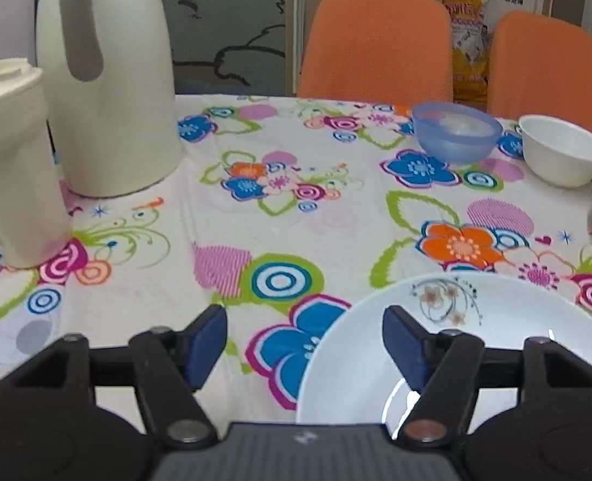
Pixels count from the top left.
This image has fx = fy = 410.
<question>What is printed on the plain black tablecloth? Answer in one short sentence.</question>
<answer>The tablecloth is not plain black; it is whitish with colourful flowers and circles.</answer>
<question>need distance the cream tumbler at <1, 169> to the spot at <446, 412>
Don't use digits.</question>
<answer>twenty-eight centimetres</answer>
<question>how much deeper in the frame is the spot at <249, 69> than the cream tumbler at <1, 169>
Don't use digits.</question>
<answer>one hundred twenty-five centimetres</answer>
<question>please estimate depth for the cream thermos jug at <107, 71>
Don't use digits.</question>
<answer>twenty-seven centimetres</answer>
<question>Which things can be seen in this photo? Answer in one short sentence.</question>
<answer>There is a flowered tablecloth with a white plate, two bowls, a cream jug and a cream lidded container on it, and orange chairs and a yellowish bag behind.</answer>
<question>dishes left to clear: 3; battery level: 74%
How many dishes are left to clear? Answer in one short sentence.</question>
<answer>There are 3 dishes left to clear.</answer>
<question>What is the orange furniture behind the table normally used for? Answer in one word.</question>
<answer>Sitting</answer>
